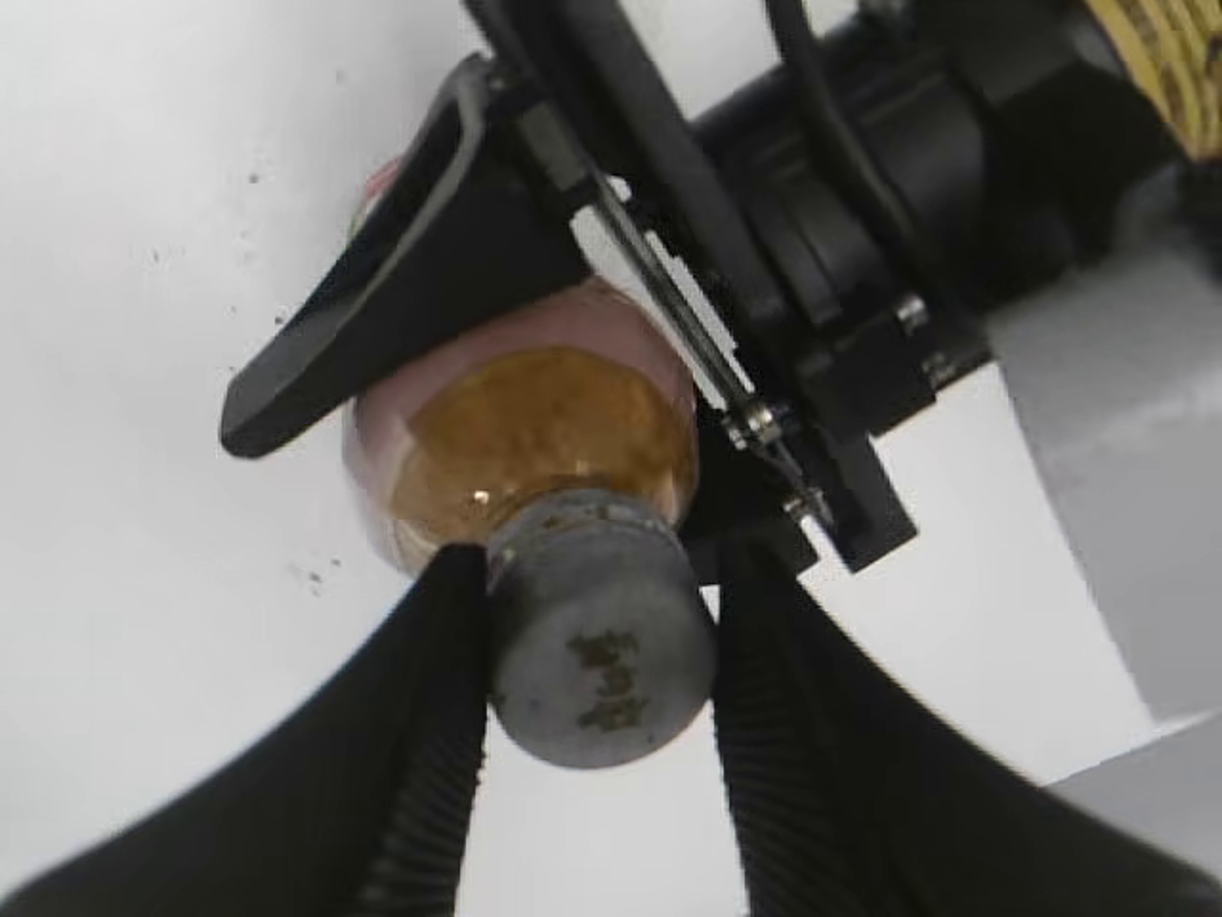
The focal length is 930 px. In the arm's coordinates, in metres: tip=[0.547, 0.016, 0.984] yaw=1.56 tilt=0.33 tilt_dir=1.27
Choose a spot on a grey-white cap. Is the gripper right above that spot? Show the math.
Grey-white cap: pixel (596, 656)
Spot straight below the gripper: (606, 620)
Gap right in the image ≈ -0.005 m
Gap up in the image ≈ 0.007 m (measured parallel to the ground, though from here the point appears below the landing spot)
Image right, in the arm's axes = (cos(yaw), sin(yaw)) = (cos(1.56), sin(1.56)) = (0.011, 1.000)
Image up, in the arm's axes = (-sin(yaw), cos(yaw)) = (-1.000, 0.011)
Move = gap right × image right + gap up × image up = -0.005 × (0.011, 1.000) + 0.007 × (-1.000, 0.011) = (-0.007, -0.005) m
Goal = tip + move = (0.547, 0.016) + (-0.007, -0.005) = (0.540, 0.011) m
Length of the move = √((-0.007)² + (-0.005)²) = 0.009 m
Lined up (within 0.02 m)? 0.009 < 0.02, so yes
